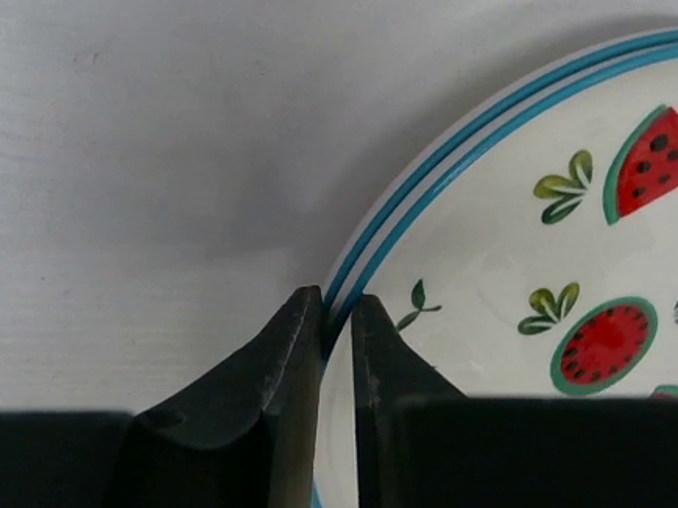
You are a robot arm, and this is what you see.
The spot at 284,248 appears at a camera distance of 16.2cm.
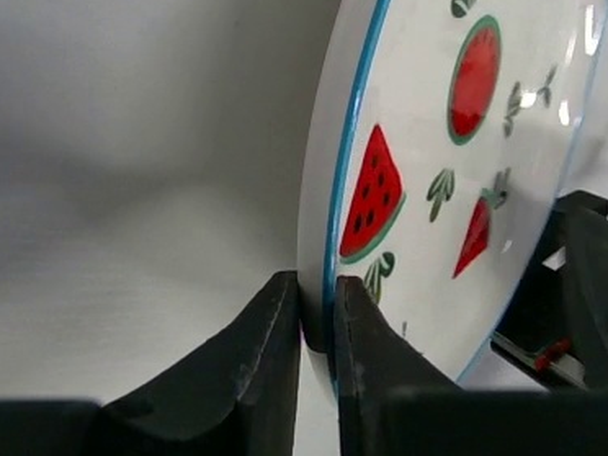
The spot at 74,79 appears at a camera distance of 12.9cm.
